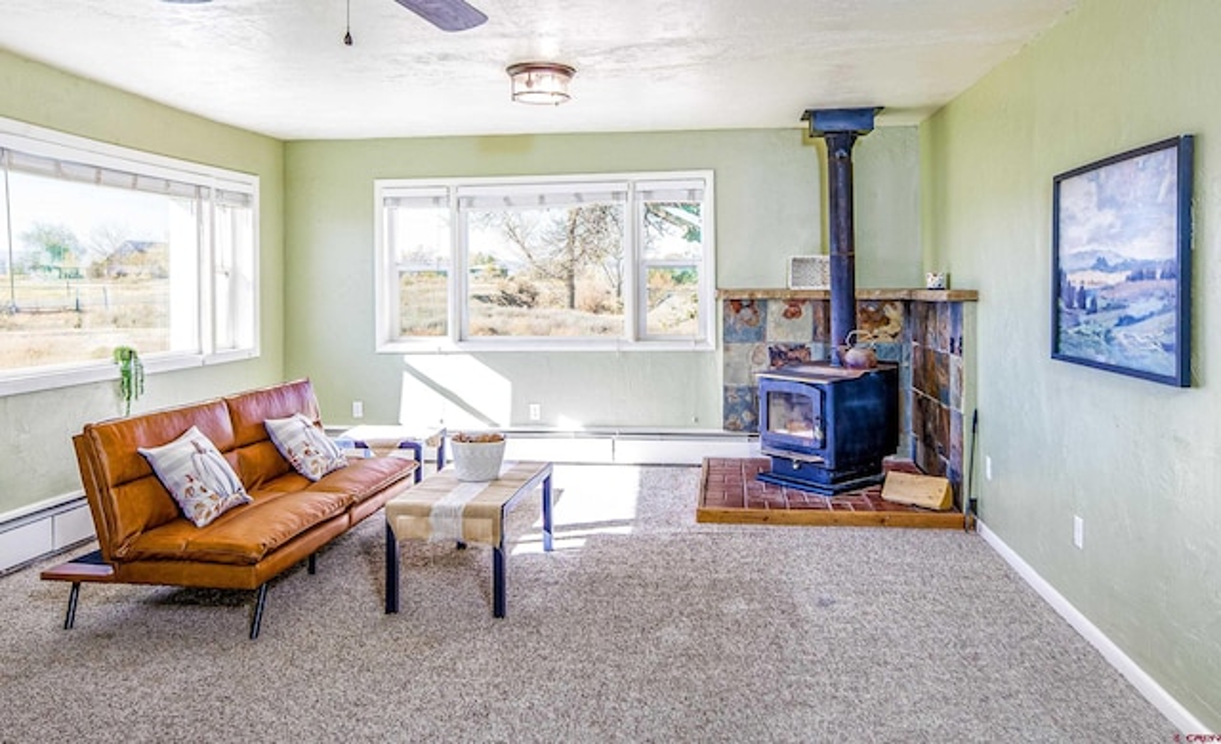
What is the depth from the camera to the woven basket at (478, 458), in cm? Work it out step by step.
Edges: (451, 450), (505, 450)
True size across the view ≈ 24.6 cm
Size in pixels = 505 - 451 = 54 px
Focal length ≈ 830 px
Distance = focal length × true size / size in pixels = 830 × 24.6 / 54 = 378.1 cm
